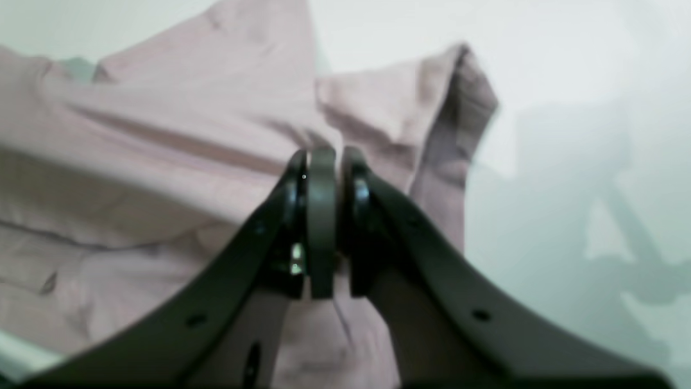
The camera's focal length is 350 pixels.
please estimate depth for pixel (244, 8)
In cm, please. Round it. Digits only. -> 24
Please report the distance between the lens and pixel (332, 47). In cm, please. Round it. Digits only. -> 23
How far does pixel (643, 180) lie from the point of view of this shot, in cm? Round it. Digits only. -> 20
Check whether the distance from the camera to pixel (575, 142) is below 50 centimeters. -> Yes.
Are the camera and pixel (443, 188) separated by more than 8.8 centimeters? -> Yes.
